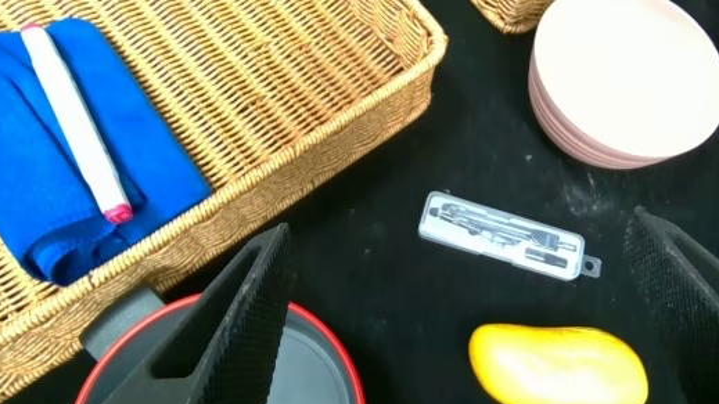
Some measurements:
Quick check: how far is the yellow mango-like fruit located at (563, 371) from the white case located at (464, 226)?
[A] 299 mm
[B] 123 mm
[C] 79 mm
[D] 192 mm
[B]
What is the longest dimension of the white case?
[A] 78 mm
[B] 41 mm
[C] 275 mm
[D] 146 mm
[D]
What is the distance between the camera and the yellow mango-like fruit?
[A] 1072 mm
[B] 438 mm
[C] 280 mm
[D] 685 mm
[C]
